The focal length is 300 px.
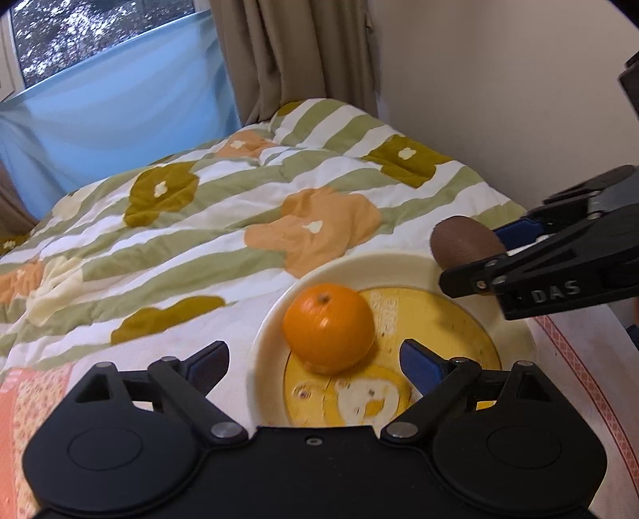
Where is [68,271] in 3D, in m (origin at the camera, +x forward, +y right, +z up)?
(0.595, -0.655, 0.016)

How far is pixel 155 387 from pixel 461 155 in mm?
1103

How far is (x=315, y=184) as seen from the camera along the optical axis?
69.2cm

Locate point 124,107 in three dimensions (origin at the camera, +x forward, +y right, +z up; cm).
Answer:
(92.5, -81.1, 72.5)

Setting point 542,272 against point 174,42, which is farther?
point 174,42

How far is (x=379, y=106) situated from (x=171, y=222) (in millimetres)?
1068

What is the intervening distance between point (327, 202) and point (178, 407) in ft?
1.996

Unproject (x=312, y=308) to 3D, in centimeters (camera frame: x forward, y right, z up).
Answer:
(19.1, -0.1, -2.0)

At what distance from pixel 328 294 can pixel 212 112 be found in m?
1.294

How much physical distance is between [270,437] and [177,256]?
618 millimetres

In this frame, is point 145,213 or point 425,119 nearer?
point 145,213

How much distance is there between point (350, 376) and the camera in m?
0.202

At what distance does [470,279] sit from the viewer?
0.503 feet

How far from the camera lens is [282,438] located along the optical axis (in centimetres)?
6.0

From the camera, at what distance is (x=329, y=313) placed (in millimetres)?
185

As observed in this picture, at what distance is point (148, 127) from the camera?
103.4 centimetres

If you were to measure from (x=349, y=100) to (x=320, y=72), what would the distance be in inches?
9.27

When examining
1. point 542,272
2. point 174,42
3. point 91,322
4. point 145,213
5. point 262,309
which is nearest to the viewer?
point 542,272

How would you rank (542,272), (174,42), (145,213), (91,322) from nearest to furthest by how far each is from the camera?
(542,272)
(91,322)
(145,213)
(174,42)

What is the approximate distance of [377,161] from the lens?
30.35 inches

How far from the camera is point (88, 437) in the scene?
46mm

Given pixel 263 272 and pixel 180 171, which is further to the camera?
pixel 180 171

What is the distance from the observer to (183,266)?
1.841 ft
